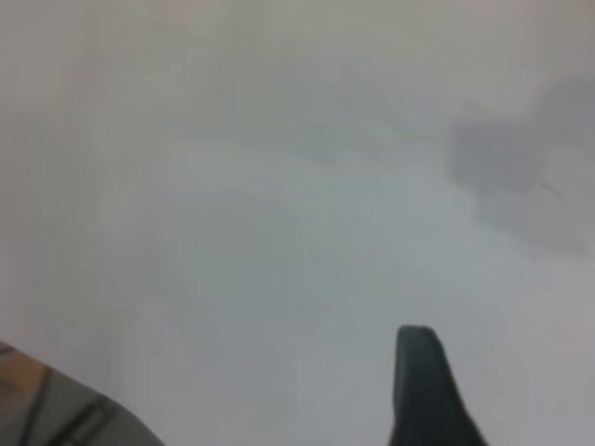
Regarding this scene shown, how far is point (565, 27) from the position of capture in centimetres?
15.2

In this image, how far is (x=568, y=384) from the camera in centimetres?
20.3

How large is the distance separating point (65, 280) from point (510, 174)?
221mm

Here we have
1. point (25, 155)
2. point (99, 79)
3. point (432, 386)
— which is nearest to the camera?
point (432, 386)

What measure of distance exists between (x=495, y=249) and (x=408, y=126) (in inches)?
1.99

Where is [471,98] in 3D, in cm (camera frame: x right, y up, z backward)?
(5.3, 3.9, -17.0)

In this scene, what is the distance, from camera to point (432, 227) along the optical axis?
19.4 cm

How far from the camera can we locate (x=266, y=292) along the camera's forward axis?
24.0 centimetres

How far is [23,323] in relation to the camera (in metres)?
0.326

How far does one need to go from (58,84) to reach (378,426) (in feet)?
0.654

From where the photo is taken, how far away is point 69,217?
0.881 ft

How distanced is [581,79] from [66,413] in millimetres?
863

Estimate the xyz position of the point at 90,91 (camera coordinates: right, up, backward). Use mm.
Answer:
(-81, 55, -229)

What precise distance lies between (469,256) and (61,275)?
0.203 metres

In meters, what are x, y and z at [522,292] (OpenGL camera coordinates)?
(0.078, -0.022, -0.192)

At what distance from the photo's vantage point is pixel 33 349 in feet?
1.100

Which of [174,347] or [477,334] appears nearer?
[477,334]

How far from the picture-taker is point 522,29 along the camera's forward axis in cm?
15.6

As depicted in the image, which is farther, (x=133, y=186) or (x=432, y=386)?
(x=133, y=186)

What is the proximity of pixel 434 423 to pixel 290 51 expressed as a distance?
13.5 centimetres

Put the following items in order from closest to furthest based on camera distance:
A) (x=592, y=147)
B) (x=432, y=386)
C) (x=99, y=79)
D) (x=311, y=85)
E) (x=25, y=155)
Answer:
(x=432, y=386)
(x=592, y=147)
(x=311, y=85)
(x=99, y=79)
(x=25, y=155)

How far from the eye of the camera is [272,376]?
0.863 feet

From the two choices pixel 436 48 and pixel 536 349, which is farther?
pixel 536 349
